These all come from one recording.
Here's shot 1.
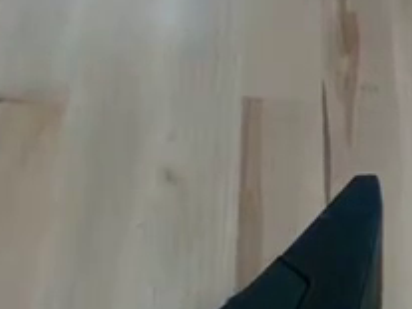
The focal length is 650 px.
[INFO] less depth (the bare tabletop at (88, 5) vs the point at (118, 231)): the point at (118, 231)
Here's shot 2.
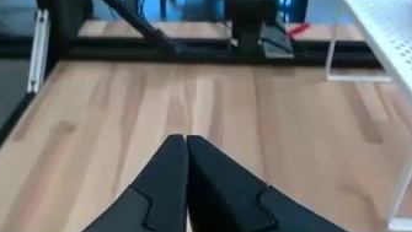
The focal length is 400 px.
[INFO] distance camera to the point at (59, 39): 28.9 inches
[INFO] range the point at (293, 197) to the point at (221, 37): 17.1 inches
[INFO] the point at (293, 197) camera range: 19.8 inches
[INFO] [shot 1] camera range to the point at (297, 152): 13.4 inches
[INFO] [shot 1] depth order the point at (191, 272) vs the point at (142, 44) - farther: the point at (142, 44)
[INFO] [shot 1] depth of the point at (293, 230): 12.7 inches
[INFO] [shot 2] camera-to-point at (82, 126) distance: 23.5 inches
